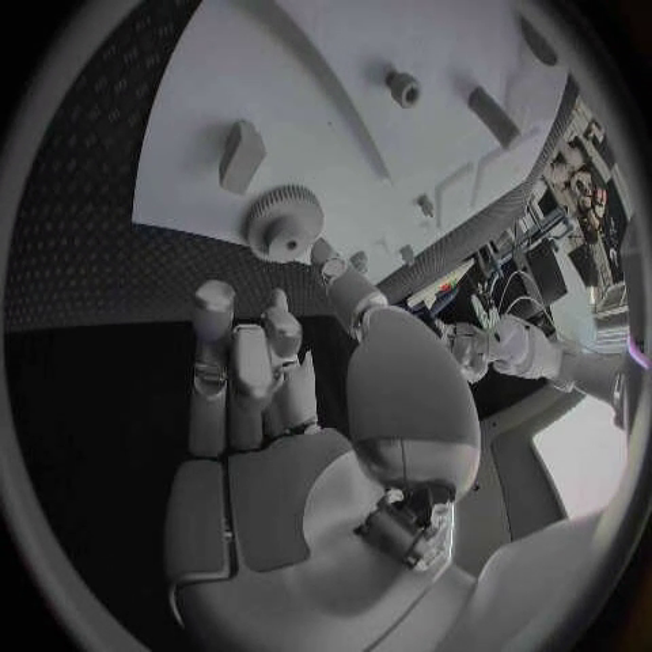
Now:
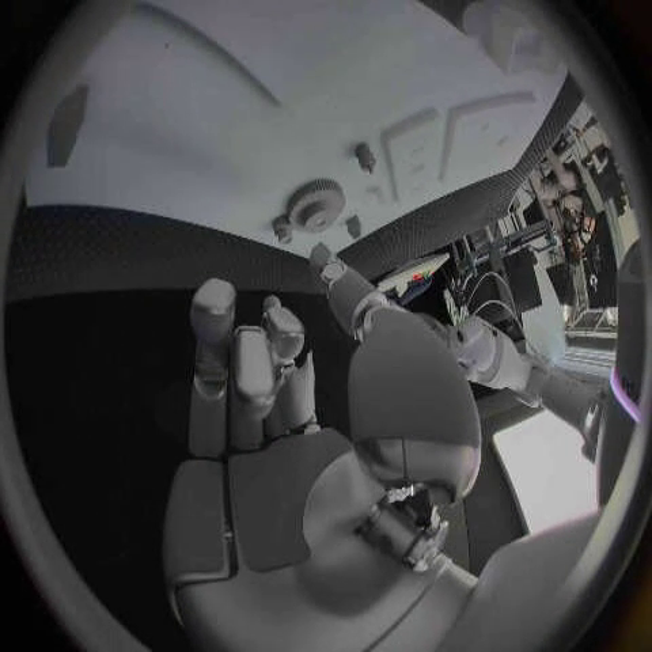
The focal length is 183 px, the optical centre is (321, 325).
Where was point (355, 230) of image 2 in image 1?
[408, 257]
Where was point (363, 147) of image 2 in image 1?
[425, 198]
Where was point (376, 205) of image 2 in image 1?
[424, 236]
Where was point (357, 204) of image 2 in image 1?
[411, 236]
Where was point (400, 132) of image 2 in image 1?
[449, 185]
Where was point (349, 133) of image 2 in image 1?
[412, 189]
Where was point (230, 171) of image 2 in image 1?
[336, 222]
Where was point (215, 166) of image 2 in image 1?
[328, 218]
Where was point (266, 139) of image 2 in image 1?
[367, 199]
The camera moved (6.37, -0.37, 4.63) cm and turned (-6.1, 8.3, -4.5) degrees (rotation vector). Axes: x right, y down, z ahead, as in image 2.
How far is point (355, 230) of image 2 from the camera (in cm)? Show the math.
In image 1: (408, 257)
Lens distortion: too large to triangulate
Depth ≈ 22.3 cm
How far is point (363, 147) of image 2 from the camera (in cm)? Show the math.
In image 1: (425, 198)
Lens distortion: too large to triangulate
Depth ≈ 11.9 cm
